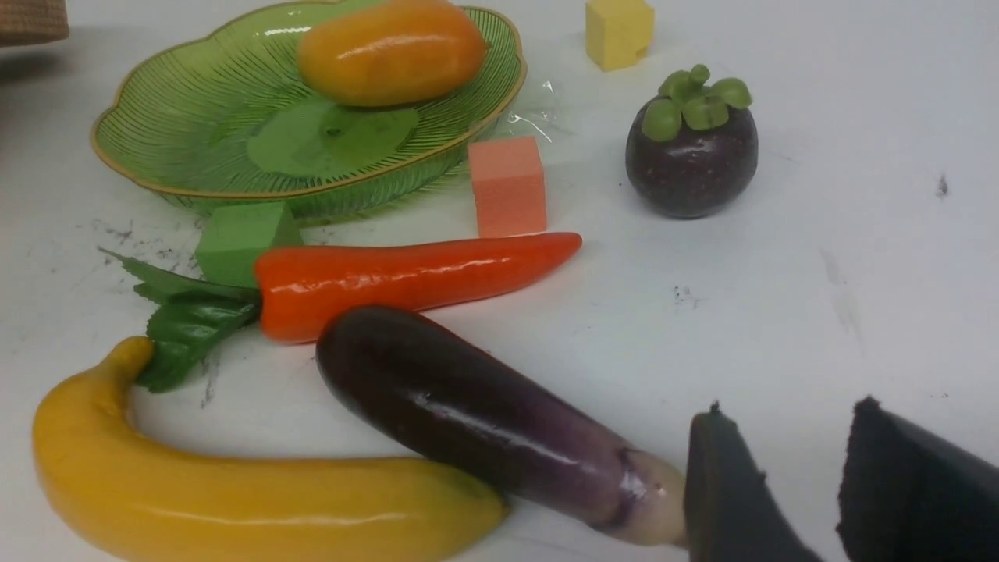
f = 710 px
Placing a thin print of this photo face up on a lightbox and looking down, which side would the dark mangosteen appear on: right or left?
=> right
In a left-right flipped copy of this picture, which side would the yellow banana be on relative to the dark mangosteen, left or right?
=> right
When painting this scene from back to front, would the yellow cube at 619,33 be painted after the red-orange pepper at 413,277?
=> no
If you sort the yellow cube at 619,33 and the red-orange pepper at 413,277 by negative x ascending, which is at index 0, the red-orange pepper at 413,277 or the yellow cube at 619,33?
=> the yellow cube
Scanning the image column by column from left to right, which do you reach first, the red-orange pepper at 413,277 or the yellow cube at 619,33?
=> the red-orange pepper
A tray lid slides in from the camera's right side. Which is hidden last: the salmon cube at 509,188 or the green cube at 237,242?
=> the green cube
